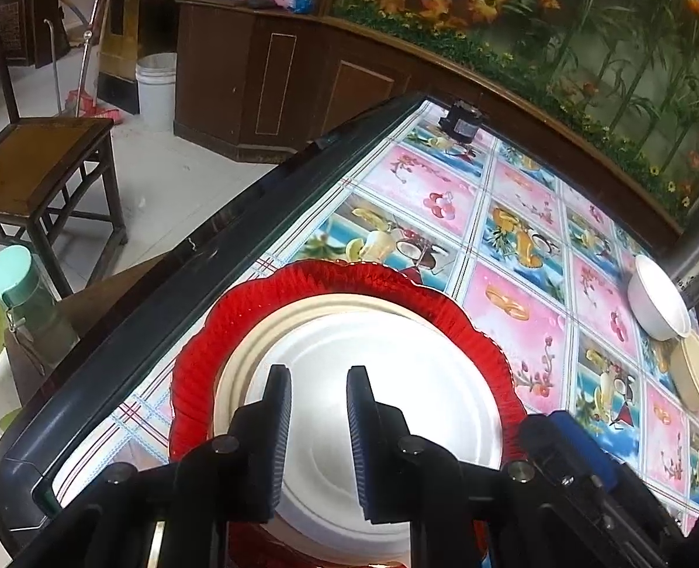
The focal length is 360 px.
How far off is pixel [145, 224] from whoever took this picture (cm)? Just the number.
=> 115.4
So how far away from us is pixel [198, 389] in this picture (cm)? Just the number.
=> 14.9
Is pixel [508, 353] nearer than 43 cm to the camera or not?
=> yes
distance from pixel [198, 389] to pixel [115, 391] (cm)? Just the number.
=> 7.2
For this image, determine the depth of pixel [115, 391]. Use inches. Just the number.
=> 6.7
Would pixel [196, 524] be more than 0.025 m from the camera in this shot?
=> yes
